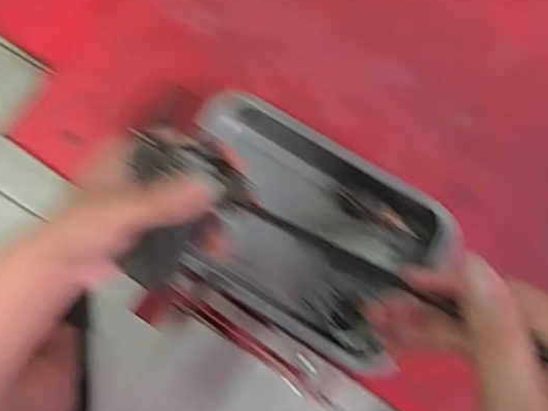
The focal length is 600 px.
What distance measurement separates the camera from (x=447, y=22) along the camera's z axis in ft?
2.85

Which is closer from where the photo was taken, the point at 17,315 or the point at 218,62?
the point at 17,315

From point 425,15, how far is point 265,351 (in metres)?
0.51

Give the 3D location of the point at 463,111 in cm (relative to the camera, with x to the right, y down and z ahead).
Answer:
(25.8, -13.3, 87.2)

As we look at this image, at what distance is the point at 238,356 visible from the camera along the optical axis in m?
0.86

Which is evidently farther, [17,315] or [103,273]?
[103,273]

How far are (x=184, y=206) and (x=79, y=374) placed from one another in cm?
56.0

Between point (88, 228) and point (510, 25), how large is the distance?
721 mm

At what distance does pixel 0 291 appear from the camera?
35.2 centimetres

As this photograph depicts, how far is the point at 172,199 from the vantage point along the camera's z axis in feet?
1.11

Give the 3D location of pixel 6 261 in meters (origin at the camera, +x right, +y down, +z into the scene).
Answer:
(-0.166, 0.035, 0.353)

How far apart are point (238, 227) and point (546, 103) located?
1.441 feet

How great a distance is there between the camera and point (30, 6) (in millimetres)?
746

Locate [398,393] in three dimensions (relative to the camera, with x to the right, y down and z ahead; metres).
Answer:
(0.127, 0.198, 0.674)

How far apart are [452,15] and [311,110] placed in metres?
0.25

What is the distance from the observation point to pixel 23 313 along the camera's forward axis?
14.35 inches

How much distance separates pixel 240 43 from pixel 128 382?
1.649 ft

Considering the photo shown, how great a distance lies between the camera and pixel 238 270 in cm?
73.9

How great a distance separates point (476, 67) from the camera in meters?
0.87

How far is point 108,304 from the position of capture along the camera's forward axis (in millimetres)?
850

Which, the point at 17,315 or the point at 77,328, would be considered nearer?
the point at 17,315
